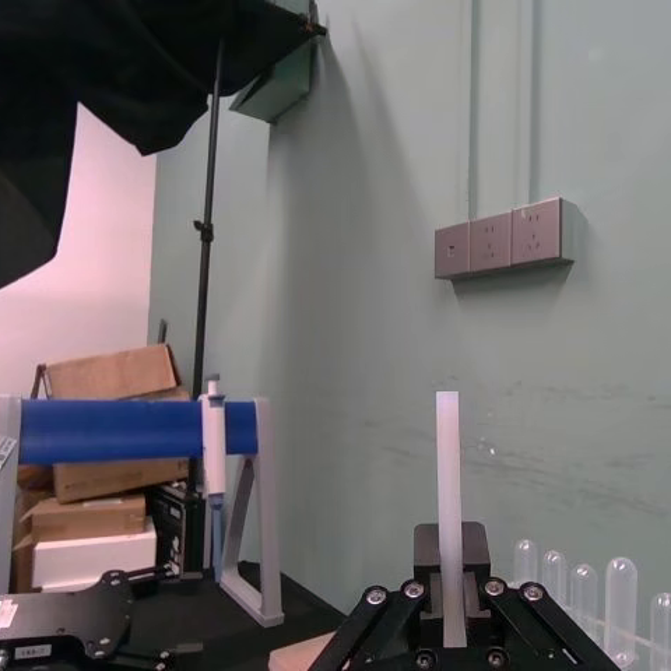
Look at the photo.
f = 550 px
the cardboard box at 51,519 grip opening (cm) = 10.3
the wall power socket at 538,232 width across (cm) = 8.6
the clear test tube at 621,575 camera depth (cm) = 27.1
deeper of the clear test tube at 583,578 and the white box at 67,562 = white box
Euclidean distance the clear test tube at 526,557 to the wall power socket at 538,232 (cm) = 56.4
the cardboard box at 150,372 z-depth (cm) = 176.7
